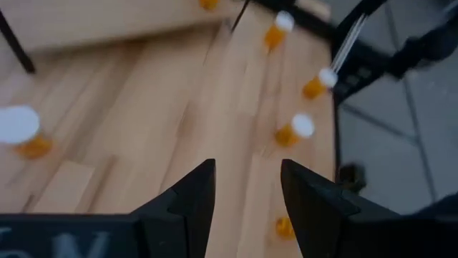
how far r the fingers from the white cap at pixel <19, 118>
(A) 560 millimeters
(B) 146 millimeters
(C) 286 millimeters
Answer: C
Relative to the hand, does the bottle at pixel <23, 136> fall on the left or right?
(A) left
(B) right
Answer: A
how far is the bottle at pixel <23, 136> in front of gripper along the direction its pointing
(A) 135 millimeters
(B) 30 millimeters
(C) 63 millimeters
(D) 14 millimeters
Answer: A
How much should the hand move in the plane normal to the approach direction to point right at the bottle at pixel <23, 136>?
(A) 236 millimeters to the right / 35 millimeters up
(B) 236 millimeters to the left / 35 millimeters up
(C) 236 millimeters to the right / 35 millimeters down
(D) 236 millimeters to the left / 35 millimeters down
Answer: D
